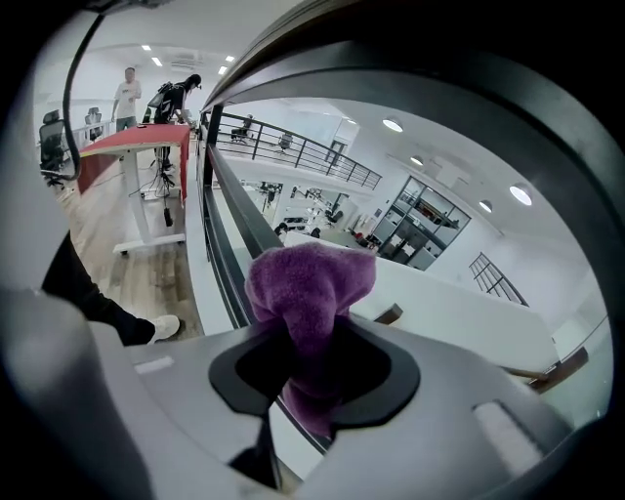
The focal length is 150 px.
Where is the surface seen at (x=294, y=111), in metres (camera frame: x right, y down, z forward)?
(-1.116, -6.914, 6.002)

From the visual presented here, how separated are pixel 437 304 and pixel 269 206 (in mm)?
6128

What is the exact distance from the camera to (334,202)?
31.322ft

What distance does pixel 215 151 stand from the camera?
0.384 meters

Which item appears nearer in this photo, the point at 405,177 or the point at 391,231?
the point at 405,177

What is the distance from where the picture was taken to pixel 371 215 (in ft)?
25.163

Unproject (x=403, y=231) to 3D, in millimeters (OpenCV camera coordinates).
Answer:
(4499, -698, 6879)

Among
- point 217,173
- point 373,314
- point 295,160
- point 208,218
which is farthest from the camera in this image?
point 295,160

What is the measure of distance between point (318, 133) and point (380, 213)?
4.916m

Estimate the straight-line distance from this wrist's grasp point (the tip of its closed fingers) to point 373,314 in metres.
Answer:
1.962

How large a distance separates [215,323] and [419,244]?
8080 mm

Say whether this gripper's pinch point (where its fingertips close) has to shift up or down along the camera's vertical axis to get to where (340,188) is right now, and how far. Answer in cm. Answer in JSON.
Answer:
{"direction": "up", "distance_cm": 224.6}

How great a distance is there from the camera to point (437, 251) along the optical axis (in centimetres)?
582.3

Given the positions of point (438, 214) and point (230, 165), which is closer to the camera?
point (230, 165)

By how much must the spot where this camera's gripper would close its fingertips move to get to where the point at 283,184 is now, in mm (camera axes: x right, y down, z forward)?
(-899, -1777, 3787)

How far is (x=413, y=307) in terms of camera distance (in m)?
1.355

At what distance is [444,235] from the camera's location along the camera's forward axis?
549.9 cm

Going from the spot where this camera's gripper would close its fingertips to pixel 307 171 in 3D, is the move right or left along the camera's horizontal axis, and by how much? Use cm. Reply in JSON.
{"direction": "left", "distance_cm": 25.7}

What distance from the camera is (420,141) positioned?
4382 mm

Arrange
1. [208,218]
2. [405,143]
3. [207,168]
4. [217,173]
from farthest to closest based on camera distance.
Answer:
[405,143], [208,218], [207,168], [217,173]

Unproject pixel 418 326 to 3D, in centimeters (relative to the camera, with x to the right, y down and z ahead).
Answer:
(112.7, 89.4, 130.5)

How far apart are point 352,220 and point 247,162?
6696 mm

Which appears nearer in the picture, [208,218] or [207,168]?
[207,168]

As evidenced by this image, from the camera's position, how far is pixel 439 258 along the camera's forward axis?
561.9cm

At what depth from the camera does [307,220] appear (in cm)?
592.4

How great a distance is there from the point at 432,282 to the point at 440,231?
6.464 metres

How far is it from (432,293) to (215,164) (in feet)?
6.052
